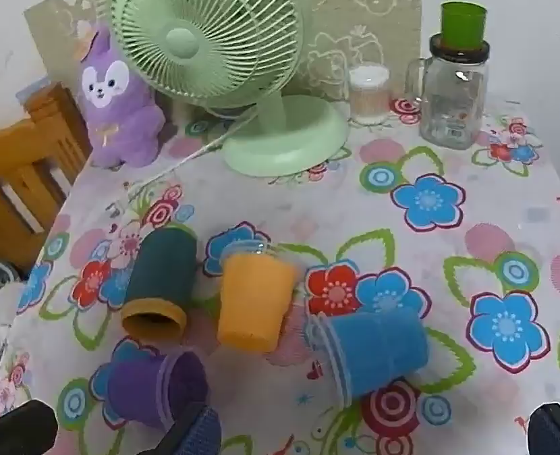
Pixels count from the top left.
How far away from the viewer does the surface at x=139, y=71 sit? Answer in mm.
~439 mm.
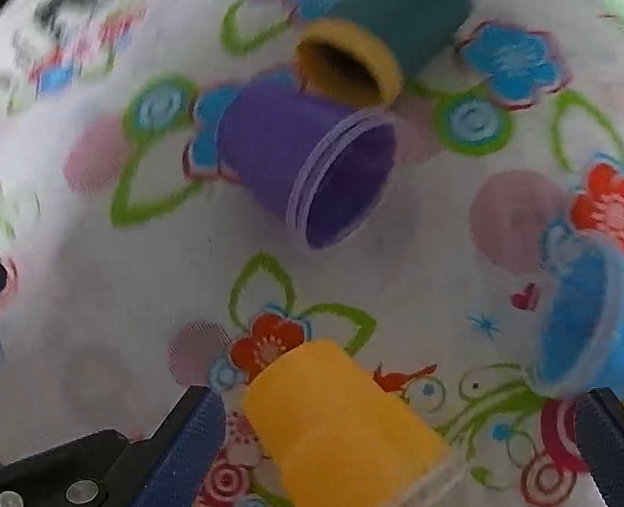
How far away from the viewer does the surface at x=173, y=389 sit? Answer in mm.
~237 mm.
